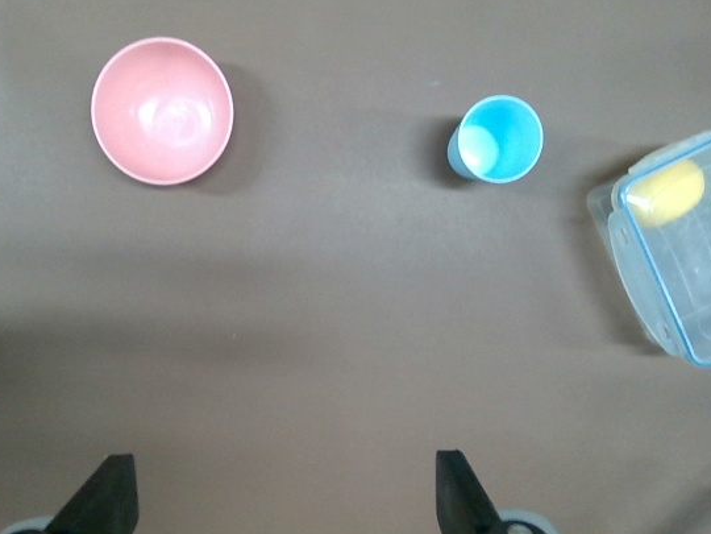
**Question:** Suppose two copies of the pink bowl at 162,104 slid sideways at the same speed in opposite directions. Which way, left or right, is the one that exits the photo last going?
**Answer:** right

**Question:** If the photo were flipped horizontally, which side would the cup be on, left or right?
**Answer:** left

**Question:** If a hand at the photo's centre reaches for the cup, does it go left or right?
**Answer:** right

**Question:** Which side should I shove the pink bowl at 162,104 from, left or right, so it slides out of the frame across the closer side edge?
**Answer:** right

